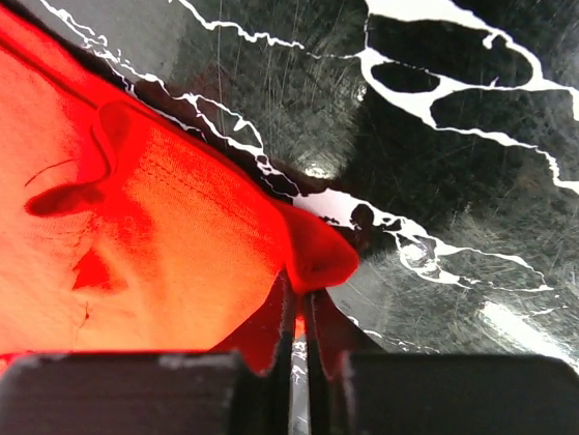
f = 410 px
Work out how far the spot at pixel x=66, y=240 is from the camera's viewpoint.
~0.210 m
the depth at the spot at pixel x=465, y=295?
~0.124 m
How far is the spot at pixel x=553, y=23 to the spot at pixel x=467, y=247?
~0.059 m
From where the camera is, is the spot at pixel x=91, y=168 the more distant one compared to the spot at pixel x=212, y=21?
yes
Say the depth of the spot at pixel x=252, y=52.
~0.099 m
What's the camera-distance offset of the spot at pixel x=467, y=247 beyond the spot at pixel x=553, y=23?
~0.040 m
